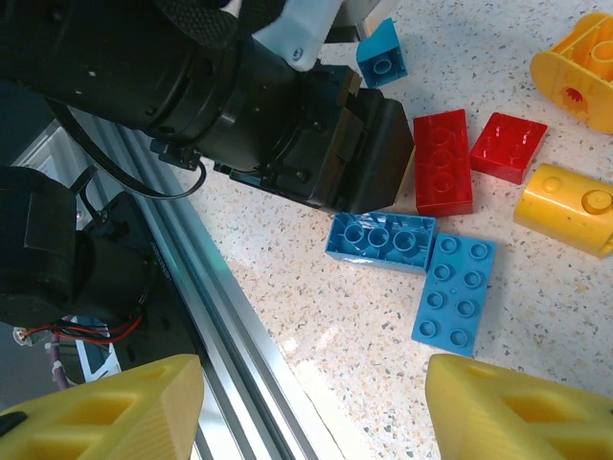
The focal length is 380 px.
- What depth does the camera see the spot at column 586, row 406 at?
[a] 305 mm
[b] 64 mm
[c] 181 mm
[d] 107 mm
- [b]
- From the camera, how far is the spot at column 88, row 339?
[a] 499 mm
[b] 295 mm
- [b]
- The spot at column 532, row 282 is less than 88 mm from camera, true?
[a] No
[b] Yes
- [a]
- Report the point-to-point distance between the spot at column 586, row 406 and the spot at column 514, row 219.
[a] 172 mm
[b] 98 mm
- [a]
- Find how much deeper the spot at column 470, row 26 is than the spot at column 349, row 81 in this image.
[a] 62 mm
[b] 115 mm
[c] 33 mm
[d] 214 mm
- [b]
- Which lies at the greater depth: the spot at column 514, row 219 or the spot at column 482, row 80?
[a] the spot at column 482, row 80
[b] the spot at column 514, row 219
- [a]
